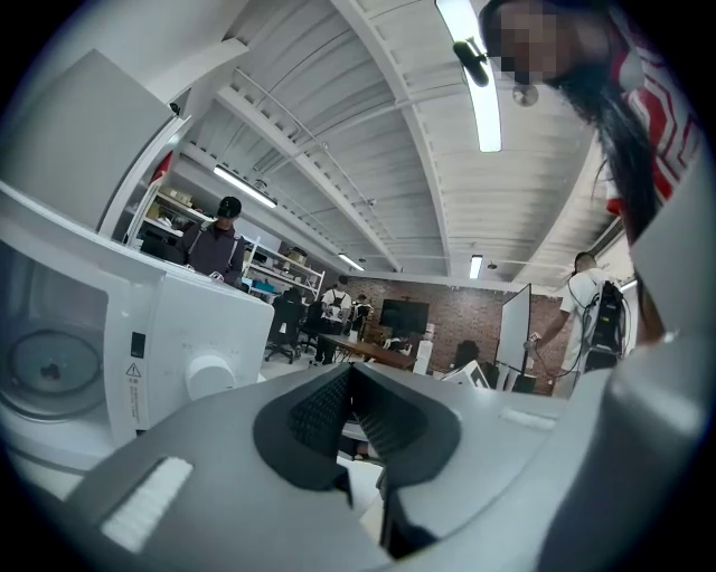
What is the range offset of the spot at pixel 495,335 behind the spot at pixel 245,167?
That's about 0.90 m.
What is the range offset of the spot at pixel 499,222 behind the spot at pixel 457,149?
That's about 0.75 m.
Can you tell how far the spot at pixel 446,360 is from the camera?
It's roughly 3.43 m from the lens.
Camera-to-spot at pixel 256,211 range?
It's roughly 3.15 m from the lens.
